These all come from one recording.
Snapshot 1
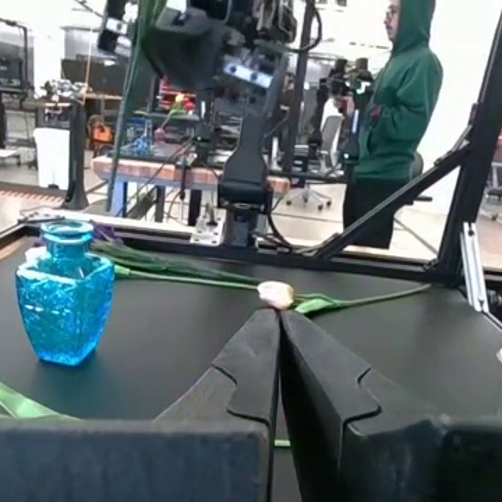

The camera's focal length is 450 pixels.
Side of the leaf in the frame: left.
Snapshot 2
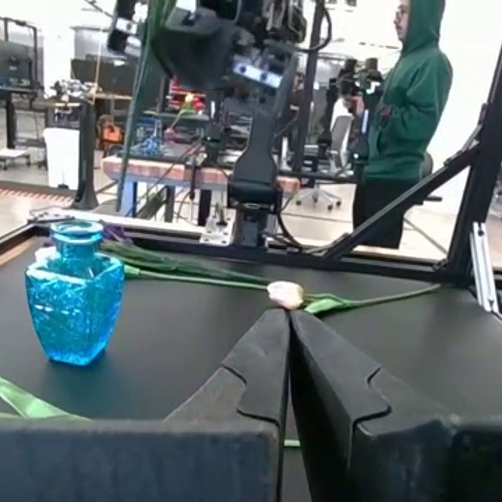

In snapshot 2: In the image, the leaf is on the left.
